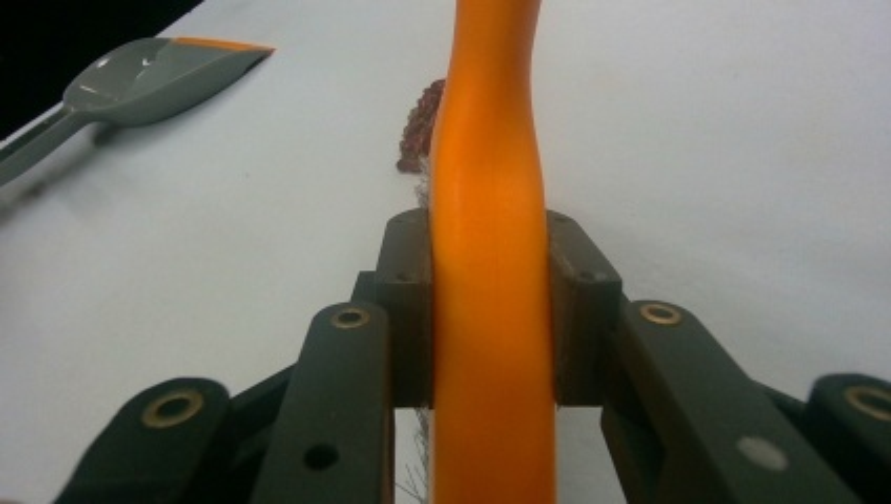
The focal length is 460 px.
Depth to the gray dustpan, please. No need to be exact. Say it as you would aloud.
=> Forty-six centimetres
